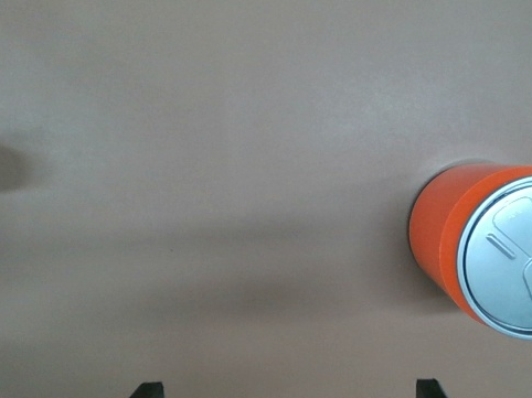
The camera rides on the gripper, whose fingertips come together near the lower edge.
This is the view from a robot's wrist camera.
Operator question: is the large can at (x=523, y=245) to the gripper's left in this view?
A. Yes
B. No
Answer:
B.
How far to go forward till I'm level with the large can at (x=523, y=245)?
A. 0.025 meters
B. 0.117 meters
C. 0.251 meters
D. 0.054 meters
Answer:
C.
